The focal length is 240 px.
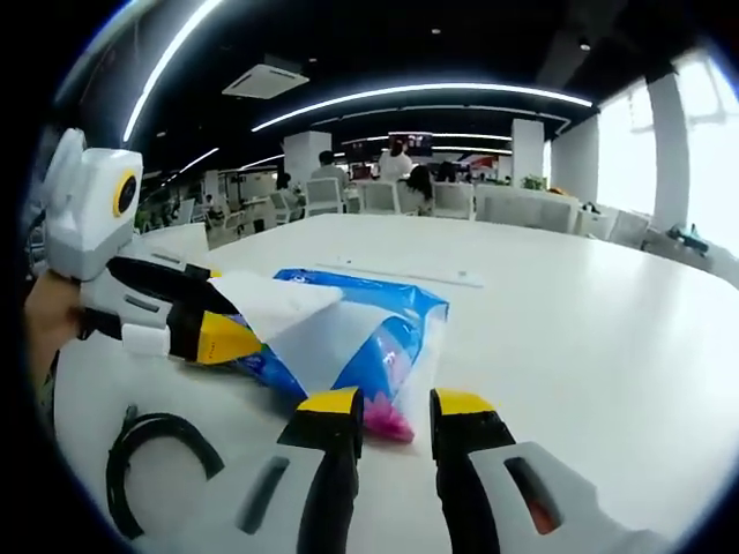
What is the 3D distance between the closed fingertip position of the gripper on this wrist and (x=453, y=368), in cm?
8.3

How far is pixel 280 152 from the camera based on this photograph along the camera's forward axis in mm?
4345

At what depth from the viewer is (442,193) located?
223.7cm

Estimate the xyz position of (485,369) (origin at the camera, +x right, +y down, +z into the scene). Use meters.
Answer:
(0.084, 0.077, 0.189)

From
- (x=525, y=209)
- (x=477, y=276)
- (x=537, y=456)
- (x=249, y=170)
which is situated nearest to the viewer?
(x=537, y=456)

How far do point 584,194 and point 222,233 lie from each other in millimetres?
5726

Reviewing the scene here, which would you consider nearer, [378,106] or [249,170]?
[378,106]

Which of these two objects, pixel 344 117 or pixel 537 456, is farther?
pixel 344 117

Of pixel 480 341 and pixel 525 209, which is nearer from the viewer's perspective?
pixel 480 341

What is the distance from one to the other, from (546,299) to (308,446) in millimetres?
346

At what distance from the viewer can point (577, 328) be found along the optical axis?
0.23 m

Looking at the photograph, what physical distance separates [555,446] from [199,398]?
0.28m

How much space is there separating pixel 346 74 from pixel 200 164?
369.9 cm

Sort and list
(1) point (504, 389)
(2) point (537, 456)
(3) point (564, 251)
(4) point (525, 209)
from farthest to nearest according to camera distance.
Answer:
(4) point (525, 209), (3) point (564, 251), (1) point (504, 389), (2) point (537, 456)

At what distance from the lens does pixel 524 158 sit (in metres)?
3.63

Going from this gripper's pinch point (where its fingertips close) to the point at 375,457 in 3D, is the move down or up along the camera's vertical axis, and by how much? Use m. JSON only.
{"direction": "down", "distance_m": 0.053}

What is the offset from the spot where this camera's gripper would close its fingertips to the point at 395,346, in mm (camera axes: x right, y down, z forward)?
(-7, -17, 9)

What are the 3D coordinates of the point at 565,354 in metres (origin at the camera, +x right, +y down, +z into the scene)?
(0.178, 0.075, 0.190)

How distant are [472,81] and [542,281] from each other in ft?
12.46

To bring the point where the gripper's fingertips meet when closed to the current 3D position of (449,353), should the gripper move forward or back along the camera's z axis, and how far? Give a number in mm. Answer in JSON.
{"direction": "forward", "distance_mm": 85}

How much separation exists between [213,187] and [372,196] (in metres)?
4.18

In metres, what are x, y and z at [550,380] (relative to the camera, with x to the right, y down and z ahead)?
(0.141, 0.087, 0.165)

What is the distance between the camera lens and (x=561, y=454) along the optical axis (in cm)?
9.9

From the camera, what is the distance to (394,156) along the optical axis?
7.878 feet

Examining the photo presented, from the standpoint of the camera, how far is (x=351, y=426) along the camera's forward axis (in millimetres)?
72

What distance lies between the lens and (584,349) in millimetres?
191

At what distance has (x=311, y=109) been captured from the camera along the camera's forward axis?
3344 millimetres
